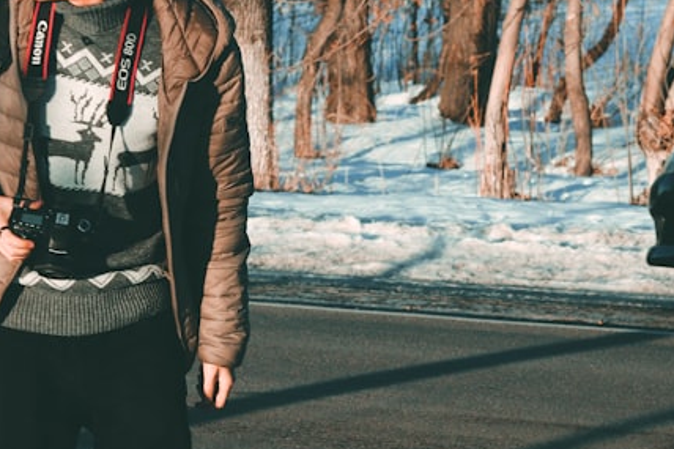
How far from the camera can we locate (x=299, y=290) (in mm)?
12388

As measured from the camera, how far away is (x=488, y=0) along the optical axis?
25.3m

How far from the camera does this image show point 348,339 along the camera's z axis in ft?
34.0

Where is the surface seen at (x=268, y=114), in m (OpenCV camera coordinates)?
(-0.67, -1.08, 19.17)

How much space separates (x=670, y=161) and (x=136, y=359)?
8572 mm

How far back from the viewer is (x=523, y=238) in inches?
575

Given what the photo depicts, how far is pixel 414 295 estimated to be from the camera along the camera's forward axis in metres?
12.4

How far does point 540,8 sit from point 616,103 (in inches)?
66.8

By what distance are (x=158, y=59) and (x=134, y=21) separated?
0.28 feet

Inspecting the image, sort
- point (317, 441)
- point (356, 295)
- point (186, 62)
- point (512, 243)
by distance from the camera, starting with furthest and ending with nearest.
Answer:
point (512, 243) > point (356, 295) > point (317, 441) > point (186, 62)

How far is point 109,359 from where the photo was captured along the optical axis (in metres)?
3.67

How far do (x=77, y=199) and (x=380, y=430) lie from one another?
4.40m

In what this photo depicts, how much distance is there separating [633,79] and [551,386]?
607 inches

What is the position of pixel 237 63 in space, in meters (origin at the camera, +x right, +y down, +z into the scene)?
(-0.20, -0.32, 3.85)

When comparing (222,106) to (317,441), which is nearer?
(222,106)

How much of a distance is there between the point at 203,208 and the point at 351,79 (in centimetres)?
2204

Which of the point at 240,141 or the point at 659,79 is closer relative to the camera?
the point at 240,141

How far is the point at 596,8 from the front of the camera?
30628mm

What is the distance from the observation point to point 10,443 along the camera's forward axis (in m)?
3.68

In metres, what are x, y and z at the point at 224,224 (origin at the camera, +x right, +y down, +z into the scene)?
(-0.22, 0.00, 3.83)

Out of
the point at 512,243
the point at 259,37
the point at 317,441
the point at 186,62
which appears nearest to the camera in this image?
the point at 186,62

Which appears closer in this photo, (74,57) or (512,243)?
(74,57)

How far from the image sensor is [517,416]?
326 inches
